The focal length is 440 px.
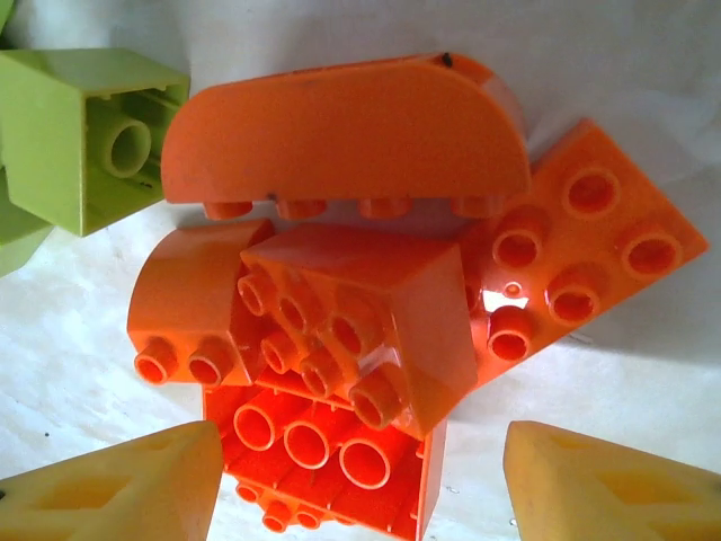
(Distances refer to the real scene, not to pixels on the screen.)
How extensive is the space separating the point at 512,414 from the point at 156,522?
0.09m

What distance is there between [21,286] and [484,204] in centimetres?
17.1

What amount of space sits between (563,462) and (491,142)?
5.2cm

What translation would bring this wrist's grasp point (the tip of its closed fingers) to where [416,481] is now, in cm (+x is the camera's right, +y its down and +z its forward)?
(1.3, 1.6, 1.7)

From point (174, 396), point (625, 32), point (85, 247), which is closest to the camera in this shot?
point (625, 32)

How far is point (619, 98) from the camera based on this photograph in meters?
0.08

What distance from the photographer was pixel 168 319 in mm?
104

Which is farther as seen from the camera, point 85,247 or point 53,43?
point 85,247

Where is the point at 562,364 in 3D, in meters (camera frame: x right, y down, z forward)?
(0.050, 0.022, 0.109)

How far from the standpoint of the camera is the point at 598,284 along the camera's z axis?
8.4 centimetres

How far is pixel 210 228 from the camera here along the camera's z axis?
0.12m

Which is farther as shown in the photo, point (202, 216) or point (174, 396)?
point (174, 396)

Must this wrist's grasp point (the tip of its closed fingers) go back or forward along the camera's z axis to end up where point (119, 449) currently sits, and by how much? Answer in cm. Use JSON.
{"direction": "back", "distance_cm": 1.7}

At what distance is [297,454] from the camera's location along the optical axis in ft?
0.37

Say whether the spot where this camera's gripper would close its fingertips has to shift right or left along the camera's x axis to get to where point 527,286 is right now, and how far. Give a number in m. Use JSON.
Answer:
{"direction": "right", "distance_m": 0.033}

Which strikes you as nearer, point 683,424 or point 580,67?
point 580,67

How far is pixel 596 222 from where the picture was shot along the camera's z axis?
0.08 meters

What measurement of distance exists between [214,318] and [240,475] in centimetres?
4.9

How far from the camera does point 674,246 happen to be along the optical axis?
0.08 meters

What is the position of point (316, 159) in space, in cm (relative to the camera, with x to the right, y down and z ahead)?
(-0.7, -1.8, 6.9)

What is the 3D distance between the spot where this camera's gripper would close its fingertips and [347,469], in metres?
0.02

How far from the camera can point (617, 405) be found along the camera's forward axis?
0.11 m

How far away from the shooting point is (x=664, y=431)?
0.11m

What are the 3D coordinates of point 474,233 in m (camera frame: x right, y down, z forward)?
(0.023, -0.008, 0.089)

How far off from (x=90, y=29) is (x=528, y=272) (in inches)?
4.53

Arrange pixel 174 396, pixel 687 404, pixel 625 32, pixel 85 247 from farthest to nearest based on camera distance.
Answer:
pixel 174 396, pixel 85 247, pixel 687 404, pixel 625 32

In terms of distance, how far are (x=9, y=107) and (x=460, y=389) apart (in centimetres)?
10.1
